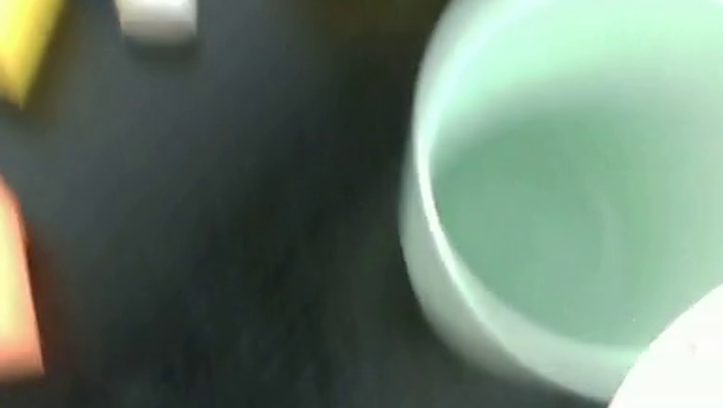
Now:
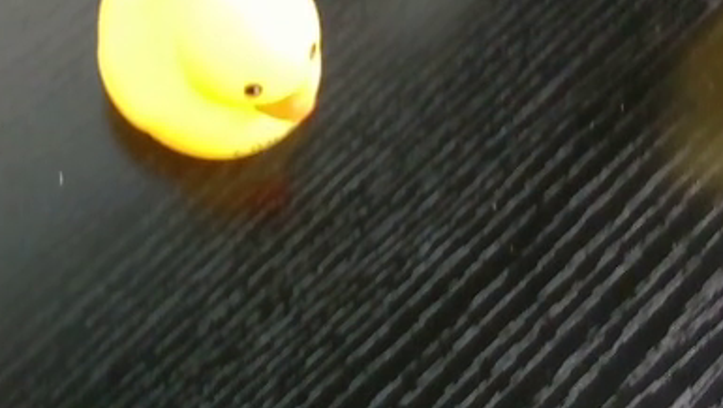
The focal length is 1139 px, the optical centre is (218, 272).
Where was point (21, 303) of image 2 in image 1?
out of view
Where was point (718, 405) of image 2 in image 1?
out of view
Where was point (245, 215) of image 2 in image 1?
out of view
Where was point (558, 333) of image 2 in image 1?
out of view
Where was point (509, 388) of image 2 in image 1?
out of view
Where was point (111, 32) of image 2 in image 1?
out of view
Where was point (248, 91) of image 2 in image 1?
out of view
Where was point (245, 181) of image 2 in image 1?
out of view
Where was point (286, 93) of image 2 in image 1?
out of view
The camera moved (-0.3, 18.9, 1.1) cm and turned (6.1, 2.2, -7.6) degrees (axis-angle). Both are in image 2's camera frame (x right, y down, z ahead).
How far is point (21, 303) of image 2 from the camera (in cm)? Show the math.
Match in image 1: out of view, so can't triangulate
Estimated depth ~ 23.4 cm
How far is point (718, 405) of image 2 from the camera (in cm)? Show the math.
Match in image 1: out of view, so can't triangulate
Estimated depth ~ 23.8 cm
